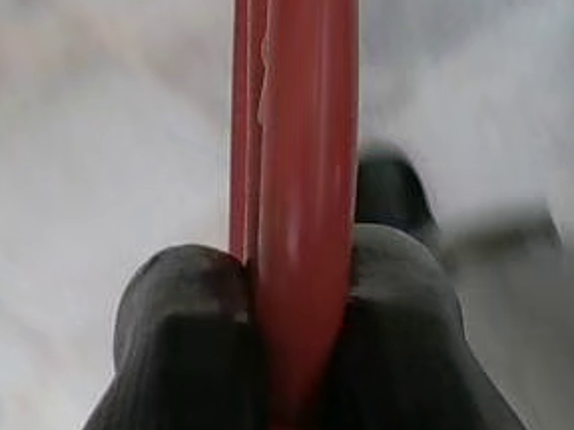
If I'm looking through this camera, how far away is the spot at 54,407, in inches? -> It's about 25 inches away.
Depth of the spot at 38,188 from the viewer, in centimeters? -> Approximately 63 centimeters.
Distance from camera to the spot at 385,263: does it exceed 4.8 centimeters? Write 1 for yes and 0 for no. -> 1
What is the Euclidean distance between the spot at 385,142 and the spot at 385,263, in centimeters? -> Looks like 55 centimeters.
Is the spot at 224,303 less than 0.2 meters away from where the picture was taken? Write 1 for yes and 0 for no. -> 1
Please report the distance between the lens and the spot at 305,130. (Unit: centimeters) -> It's about 7 centimeters away.
